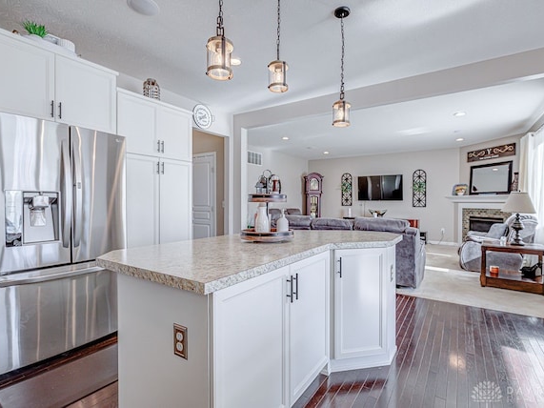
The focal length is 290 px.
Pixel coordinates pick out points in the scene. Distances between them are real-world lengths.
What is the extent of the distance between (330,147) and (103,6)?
6.20 m

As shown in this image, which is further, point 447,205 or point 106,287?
point 447,205

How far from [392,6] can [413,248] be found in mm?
2779

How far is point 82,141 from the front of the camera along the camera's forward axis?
7.88 ft

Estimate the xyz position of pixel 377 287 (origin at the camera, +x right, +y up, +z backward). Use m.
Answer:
(0.77, -0.61, -2.12)

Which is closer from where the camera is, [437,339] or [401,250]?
[437,339]

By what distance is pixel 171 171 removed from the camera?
3436 millimetres

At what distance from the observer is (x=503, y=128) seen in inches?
227

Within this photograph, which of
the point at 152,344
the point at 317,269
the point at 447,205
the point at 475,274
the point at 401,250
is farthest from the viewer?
the point at 447,205

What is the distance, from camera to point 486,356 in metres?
2.25

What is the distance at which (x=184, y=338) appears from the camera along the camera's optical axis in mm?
1169

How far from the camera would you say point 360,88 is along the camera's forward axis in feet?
12.7

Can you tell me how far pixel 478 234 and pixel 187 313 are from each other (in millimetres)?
6331

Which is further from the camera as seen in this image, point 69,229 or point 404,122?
point 404,122

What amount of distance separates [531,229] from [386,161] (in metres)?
4.77

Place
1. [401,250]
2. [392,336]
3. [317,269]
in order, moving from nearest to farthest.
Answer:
[317,269]
[392,336]
[401,250]

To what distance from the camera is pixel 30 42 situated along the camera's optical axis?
7.14 ft

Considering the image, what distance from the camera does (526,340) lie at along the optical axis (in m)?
2.49

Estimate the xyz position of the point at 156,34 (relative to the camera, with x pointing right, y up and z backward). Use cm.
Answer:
(-104, 153, -270)

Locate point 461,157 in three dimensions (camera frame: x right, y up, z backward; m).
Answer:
(5.05, 1.23, -7.72)

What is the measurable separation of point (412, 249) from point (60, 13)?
171 inches

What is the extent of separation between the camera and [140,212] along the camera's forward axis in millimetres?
3098

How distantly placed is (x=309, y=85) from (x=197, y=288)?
337 centimetres
